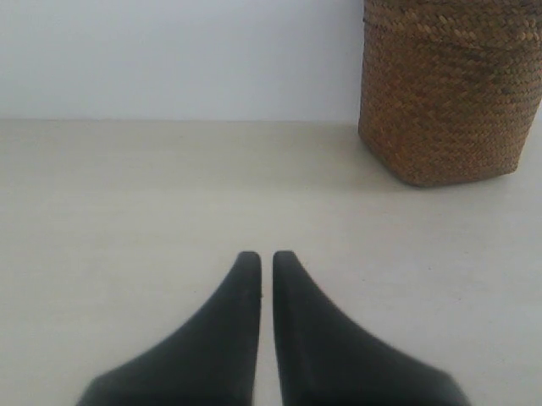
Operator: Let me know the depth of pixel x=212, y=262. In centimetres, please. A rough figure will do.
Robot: 40 cm
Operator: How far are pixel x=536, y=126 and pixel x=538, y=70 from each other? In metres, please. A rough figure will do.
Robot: 0.29 m
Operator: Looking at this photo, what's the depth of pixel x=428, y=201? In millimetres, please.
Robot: 493 mm
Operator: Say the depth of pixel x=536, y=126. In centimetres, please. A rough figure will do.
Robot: 69 cm
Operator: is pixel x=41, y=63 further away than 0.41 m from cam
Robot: Yes
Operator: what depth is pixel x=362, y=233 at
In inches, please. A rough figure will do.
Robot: 17 in
